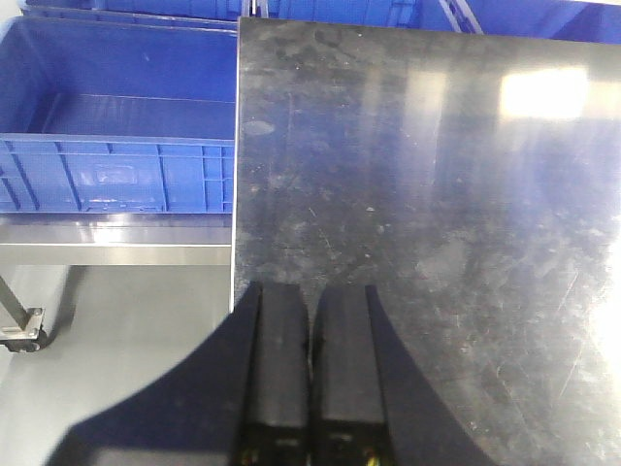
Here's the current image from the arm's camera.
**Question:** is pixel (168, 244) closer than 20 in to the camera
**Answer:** no

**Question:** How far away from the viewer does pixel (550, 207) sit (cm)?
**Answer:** It's about 34.3 cm away.

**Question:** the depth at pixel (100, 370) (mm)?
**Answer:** It's 1119 mm away.

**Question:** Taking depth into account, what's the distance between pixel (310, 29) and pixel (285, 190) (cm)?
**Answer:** 20.9 cm or so.

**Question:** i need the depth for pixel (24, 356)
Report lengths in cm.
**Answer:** 112.8 cm, roughly.

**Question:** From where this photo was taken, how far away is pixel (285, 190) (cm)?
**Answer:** The camera is 31.9 cm from pixel (285, 190).

